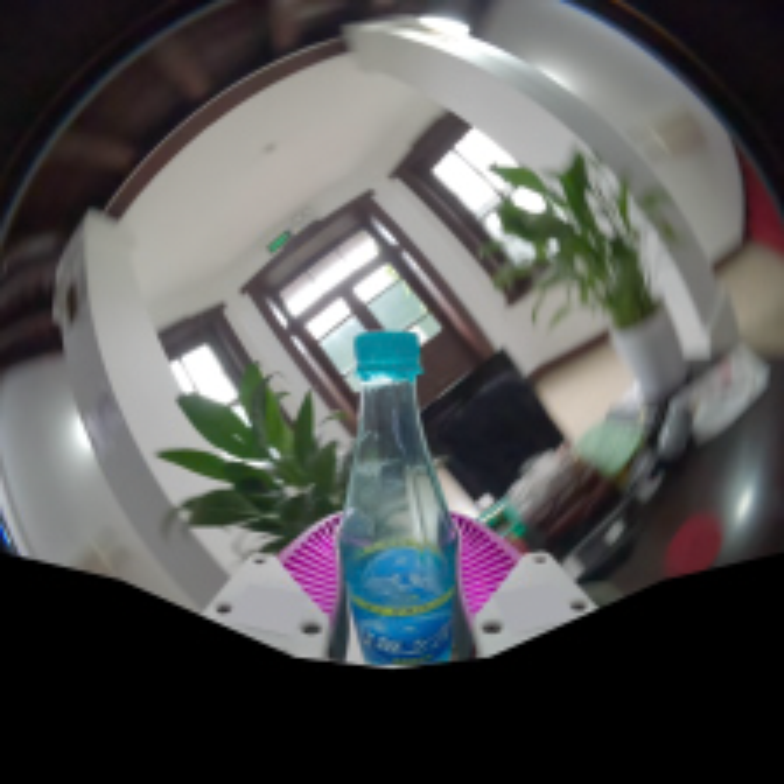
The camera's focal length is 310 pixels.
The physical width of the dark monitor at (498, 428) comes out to 33.9 centimeters.
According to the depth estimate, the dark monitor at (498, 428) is 89.3 centimeters from the camera.
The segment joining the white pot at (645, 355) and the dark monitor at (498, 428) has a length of 53.0 centimeters.
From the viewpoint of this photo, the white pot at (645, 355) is 41.8 centimeters away.
